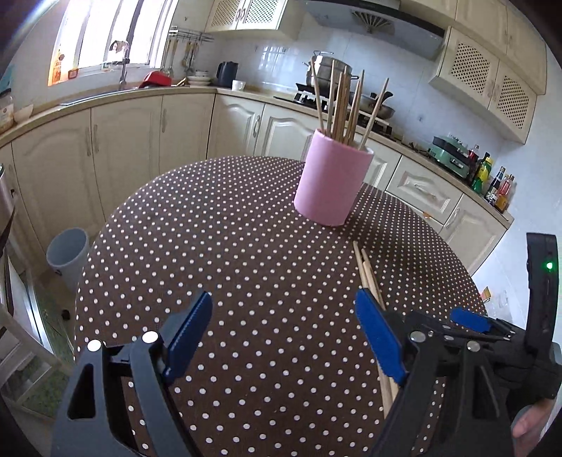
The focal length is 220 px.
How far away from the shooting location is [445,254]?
32.3 cm

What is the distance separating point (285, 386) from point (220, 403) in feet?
0.150

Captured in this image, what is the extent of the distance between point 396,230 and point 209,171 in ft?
1.074

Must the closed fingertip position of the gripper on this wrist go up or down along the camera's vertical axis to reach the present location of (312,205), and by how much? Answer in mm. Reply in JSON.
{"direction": "up", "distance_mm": 74}

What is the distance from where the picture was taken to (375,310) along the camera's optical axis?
0.310 feet

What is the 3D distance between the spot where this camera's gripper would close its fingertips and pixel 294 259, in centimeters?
9.0

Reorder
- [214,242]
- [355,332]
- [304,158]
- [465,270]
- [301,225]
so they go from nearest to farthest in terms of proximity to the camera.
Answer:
[355,332], [214,242], [301,225], [465,270], [304,158]

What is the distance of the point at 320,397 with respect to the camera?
118 mm

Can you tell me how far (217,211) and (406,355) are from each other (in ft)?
0.774

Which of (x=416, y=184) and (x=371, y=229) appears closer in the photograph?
(x=371, y=229)

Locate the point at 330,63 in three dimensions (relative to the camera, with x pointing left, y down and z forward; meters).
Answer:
(-0.289, -1.045, 0.983)

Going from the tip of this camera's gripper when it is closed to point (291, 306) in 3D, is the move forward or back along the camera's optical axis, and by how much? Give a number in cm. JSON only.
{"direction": "forward", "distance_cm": 4.5}

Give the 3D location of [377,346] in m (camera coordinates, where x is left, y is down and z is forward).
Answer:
(-0.043, 0.050, 0.083)

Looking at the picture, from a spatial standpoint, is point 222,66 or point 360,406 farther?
point 222,66

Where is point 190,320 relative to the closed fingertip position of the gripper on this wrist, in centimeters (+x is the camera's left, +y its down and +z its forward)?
(4.0, 0.2, -4.7)

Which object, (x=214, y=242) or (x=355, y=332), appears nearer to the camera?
(x=355, y=332)

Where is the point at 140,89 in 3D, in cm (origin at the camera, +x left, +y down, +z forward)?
(73.0, -74.7, 73.5)

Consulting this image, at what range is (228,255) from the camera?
20.1cm

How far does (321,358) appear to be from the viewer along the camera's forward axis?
14.3 cm

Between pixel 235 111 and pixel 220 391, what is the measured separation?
4.707 feet

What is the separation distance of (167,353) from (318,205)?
0.792ft

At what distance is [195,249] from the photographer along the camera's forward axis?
195 millimetres

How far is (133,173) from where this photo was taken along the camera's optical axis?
95.6cm

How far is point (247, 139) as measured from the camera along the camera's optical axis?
1.264 metres

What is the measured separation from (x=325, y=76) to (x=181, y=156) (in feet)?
3.450

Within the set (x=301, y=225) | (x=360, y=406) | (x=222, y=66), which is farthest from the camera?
(x=222, y=66)

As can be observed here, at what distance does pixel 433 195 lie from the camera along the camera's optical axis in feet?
3.039
